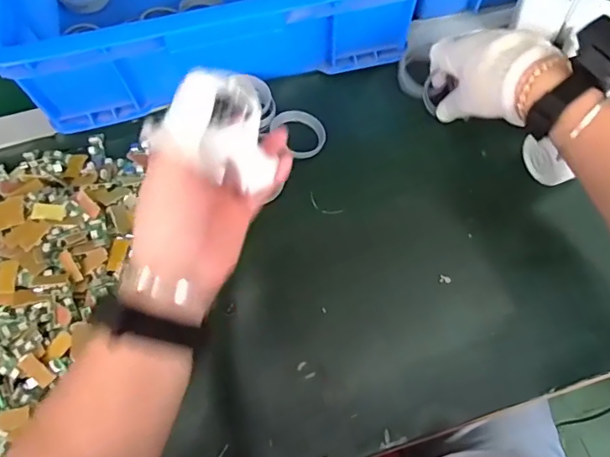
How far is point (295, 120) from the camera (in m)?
0.51
